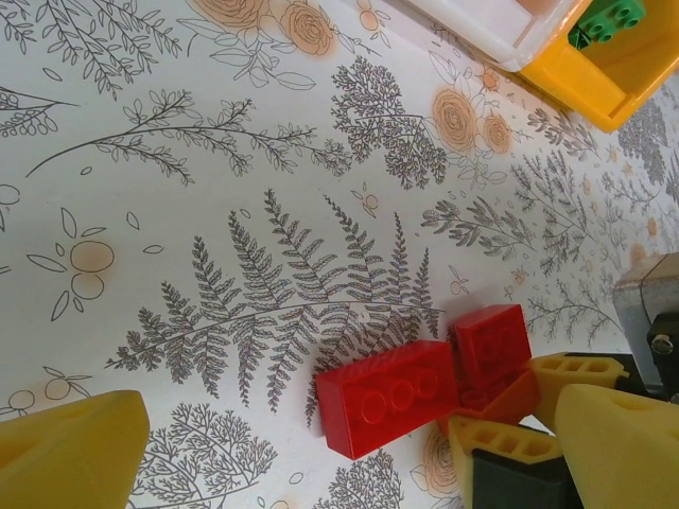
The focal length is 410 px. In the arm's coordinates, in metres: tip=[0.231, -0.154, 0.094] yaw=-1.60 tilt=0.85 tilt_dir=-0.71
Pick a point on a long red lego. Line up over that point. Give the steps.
Long red lego: pixel (376, 398)
Going straight down, the gripper lands at: (227, 374)
Gap right in the picture ≈ 0.055 m
Gap up in the picture ≈ -0.012 m
Picture right, in the arm's axes = (cos(yaw), sin(yaw)) = (cos(-1.60), sin(-1.60)) = (-0.029, -1.000)
Picture up, in the arm's axes = (-sin(yaw), cos(yaw)) = (1.000, -0.029)
Move = gap right × picture right + gap up × picture up = 0.055 × (-0.029, -1.000) + (-0.012) × (1.000, -0.029) = (-0.014, -0.055) m
New position = tip + move = (0.231, -0.154) + (-0.014, -0.055) = (0.217, -0.209) m
Distance to move = √((-0.014)² + (-0.055)²) = 0.057 m
Lined up before the move (within 0.02 m)? 0.057 ≥ 0.02, so no
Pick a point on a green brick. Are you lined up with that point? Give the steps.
Green brick: pixel (605, 18)
Going straight down, the gripper lands at: (227, 374)
Gap right in the picture ≈ 0.231 m
Gap up in the picture ≈ 0.220 m
Picture right, in the arm's axes = (cos(yaw), sin(yaw)) = (cos(-1.60), sin(-1.60)) = (-0.029, -1.000)
Picture up, in the arm's axes = (-sin(yaw), cos(yaw)) = (1.000, -0.029)
Move = gap right × picture right + gap up × picture up = 0.231 × (-0.029, -1.000) + 0.220 × (1.000, -0.029) = (0.213, -0.237) m
New position = tip + move = (0.231, -0.154) + (0.213, -0.237) = (0.444, -0.391) m
Distance to move = √(0.213² + (-0.237)²) = 0.319 m
Lined up (within 0.02 m)? 0.319 ≥ 0.02, so no
